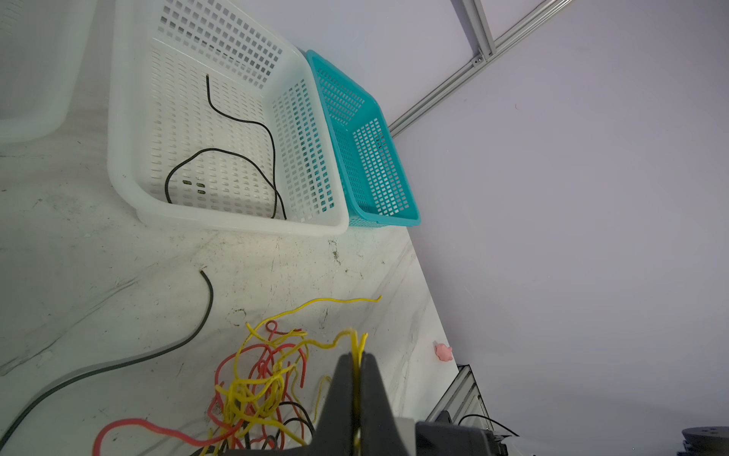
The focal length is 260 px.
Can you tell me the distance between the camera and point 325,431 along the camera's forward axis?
62 millimetres

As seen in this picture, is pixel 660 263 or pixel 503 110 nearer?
pixel 660 263

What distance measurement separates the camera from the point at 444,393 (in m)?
0.589

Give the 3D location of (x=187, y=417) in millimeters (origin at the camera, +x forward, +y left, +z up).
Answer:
(244, 162, -171)

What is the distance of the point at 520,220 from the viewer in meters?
0.665

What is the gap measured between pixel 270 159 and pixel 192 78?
15.3 centimetres

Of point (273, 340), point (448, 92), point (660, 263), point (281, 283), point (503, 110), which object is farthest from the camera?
point (448, 92)

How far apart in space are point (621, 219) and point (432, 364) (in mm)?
508

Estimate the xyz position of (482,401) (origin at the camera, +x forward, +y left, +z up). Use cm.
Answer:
(70.7, -34.5, -45.5)

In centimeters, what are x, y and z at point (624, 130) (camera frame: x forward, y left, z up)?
(55.3, -57.7, 19.0)

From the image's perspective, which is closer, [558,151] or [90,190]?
[90,190]

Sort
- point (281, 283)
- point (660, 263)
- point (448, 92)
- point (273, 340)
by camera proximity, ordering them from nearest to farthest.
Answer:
point (273, 340), point (281, 283), point (660, 263), point (448, 92)

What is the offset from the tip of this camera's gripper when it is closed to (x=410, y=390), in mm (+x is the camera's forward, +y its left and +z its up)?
(408, -104, -253)

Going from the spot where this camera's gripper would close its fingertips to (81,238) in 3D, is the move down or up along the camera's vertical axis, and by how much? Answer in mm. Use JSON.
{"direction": "up", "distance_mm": 39}

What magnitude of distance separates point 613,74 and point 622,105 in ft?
0.230

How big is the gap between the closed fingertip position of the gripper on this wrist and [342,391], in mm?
21

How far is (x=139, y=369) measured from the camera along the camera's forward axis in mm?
232

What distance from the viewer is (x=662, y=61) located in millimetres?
523

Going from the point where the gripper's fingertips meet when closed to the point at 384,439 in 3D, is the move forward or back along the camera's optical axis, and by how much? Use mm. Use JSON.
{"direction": "back", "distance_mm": 35}

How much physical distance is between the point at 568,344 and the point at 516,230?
0.269 metres

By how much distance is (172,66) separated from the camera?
368mm

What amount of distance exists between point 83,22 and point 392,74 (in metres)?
0.612

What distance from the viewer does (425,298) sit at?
0.695 meters

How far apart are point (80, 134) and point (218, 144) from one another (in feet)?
0.466

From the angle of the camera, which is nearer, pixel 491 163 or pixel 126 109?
pixel 126 109

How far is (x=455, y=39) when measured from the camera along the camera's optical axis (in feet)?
2.114

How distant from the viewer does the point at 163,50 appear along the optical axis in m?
0.365
